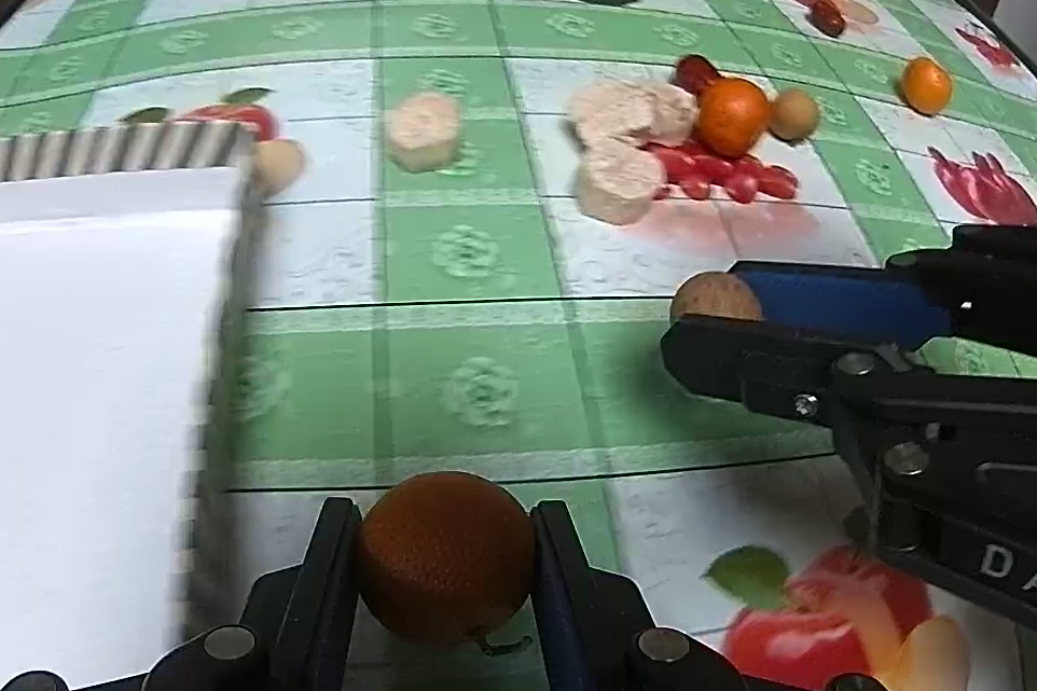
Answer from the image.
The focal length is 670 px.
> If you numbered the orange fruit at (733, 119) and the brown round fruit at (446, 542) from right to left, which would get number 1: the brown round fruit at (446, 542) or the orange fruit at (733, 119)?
the orange fruit
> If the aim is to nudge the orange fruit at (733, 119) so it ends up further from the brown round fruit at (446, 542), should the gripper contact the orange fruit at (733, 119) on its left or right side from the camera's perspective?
left
